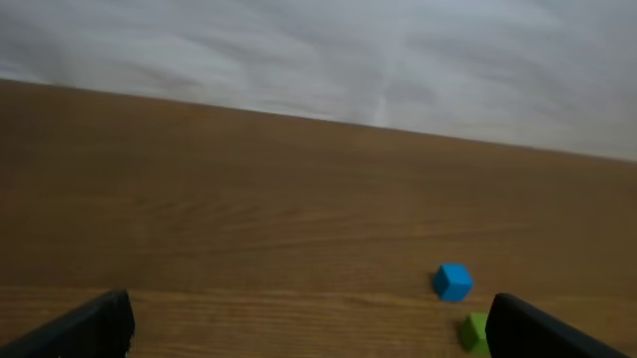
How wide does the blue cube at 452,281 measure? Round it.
about 4 cm
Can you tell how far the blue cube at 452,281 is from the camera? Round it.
about 37 cm
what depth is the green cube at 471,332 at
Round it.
about 33 cm
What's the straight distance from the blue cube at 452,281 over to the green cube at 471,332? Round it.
about 5 cm
